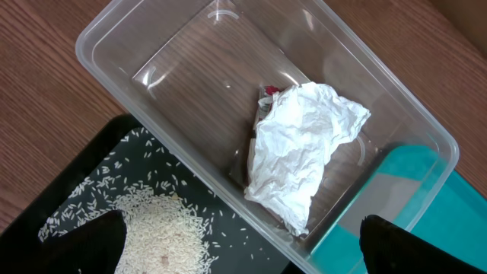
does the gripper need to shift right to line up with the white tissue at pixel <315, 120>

Yes

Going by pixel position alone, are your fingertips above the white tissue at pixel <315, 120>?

No

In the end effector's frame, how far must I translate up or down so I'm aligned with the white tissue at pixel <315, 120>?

1.3in down

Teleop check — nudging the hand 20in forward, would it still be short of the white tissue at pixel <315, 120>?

No

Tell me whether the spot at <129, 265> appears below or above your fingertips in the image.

Below

